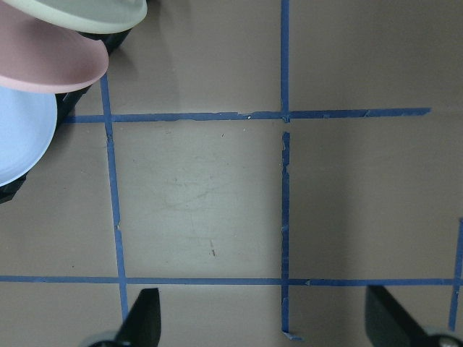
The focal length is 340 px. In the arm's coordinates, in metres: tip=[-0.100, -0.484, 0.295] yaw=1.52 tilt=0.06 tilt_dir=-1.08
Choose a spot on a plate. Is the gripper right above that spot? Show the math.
Plate: pixel (27, 113)
Going straight down, the gripper lands at: (255, 184)
Error right in the image ≈ -0.294 m
Error up in the image ≈ 0.102 m
Image right, in the arm's axes = (cos(yaw), sin(yaw)) = (cos(1.52), sin(1.52)) = (0.051, 0.999)
Image up, in the arm's axes = (-sin(yaw), cos(yaw)) = (-0.999, 0.051)
Move = error right · image right + error up · image up = -0.294 · (0.051, 0.999) + 0.102 · (-0.999, 0.051) = (-0.117, -0.289) m
Target = tip + move = (-0.100, -0.484) + (-0.117, -0.289) = (-0.217, -0.773) m
Distance to move = √((-0.117)² + (-0.289)²) = 0.312 m
Lined up (within 0.02 m)? 0.312 ≥ 0.02, so no
